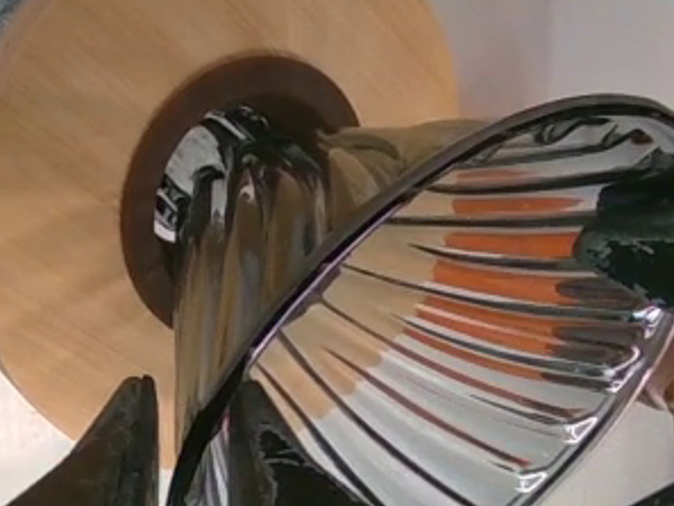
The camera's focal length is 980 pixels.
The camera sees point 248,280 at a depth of 15cm.
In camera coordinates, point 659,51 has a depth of 46cm.
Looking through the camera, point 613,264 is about 17cm away.
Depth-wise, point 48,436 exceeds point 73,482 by 21cm.
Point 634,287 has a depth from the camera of 18cm.
